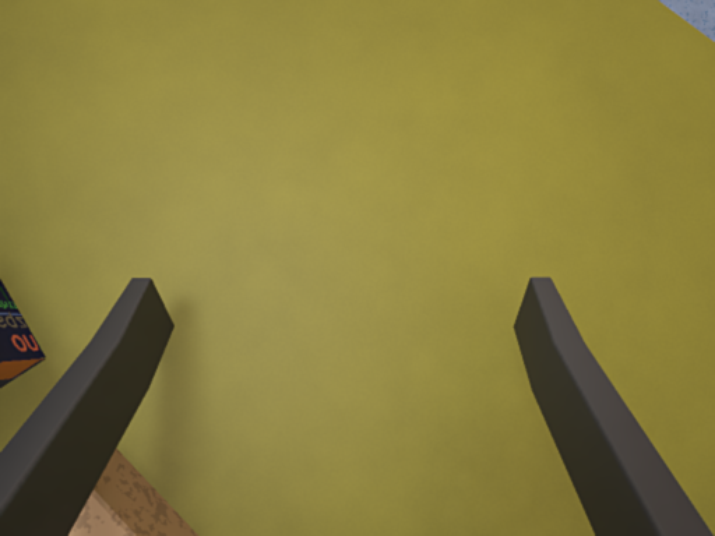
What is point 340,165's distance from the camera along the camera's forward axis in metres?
0.154

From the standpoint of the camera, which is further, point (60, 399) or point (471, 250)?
point (471, 250)

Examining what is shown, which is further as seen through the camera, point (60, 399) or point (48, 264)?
point (48, 264)

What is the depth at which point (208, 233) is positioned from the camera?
0.492 feet

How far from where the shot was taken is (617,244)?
152 mm

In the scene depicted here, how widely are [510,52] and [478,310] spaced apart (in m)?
0.093

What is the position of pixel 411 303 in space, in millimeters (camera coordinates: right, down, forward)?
(18, 12, 148)

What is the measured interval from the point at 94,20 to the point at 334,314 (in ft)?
0.444

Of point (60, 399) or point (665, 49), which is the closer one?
point (60, 399)

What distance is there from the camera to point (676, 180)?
0.155 metres

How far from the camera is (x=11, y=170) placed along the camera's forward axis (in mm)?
152

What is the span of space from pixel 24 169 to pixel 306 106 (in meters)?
0.097

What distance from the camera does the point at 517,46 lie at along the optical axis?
0.162m

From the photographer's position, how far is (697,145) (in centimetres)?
15.7

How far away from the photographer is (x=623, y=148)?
0.157 metres

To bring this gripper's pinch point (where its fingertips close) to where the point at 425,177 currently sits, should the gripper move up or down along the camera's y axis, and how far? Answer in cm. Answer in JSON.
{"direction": "up", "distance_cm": 4.1}

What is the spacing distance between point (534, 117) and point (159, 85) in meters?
0.131

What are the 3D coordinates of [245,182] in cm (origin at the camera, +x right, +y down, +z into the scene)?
(-3.8, -2.9, 15.3)

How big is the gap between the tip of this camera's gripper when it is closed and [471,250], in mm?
49

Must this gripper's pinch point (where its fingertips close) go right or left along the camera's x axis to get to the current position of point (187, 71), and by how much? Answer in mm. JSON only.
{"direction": "left", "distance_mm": 54}

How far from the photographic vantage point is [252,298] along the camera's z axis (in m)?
0.147

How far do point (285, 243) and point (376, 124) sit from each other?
5.2cm

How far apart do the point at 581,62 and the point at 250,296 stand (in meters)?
0.142

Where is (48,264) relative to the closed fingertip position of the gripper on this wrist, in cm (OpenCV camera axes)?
(-9.6, -1.2, 1.4)

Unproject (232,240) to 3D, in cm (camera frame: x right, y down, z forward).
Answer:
(-4.1, -0.9, 15.0)
